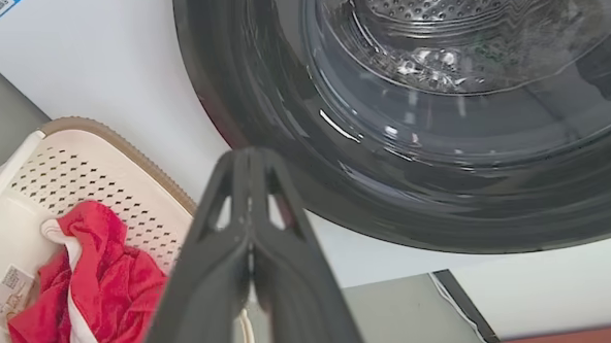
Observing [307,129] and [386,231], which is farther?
[386,231]

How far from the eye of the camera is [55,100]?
546 mm

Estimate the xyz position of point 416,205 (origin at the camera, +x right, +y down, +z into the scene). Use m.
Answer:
(0.113, 0.033, 0.552)

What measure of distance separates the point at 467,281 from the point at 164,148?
1.223 metres

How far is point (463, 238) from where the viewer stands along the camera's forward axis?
22.47 inches

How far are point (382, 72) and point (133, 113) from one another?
27.3 centimetres

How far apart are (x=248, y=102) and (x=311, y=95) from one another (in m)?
0.062

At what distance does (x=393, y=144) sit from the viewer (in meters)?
0.532

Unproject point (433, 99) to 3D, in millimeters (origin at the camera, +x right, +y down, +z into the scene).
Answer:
(130, -75, 529)

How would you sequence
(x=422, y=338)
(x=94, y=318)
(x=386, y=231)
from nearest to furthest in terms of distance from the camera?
1. (x=94, y=318)
2. (x=386, y=231)
3. (x=422, y=338)

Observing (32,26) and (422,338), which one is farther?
(422,338)

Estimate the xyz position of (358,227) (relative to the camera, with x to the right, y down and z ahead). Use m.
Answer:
(0.055, 0.059, 0.577)

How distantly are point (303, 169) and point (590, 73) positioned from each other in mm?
282

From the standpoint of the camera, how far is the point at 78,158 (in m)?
0.506

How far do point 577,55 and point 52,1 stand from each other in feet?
1.640

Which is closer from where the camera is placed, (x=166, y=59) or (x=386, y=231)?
(x=166, y=59)

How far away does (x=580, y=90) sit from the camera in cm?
48.8

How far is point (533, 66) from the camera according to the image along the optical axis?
49.2cm

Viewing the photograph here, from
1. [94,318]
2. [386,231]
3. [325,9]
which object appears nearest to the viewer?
[325,9]

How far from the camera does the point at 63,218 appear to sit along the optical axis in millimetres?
555

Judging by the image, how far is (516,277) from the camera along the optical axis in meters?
1.540

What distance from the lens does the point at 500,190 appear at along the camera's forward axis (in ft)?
1.726

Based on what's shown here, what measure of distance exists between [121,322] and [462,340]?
130.7cm
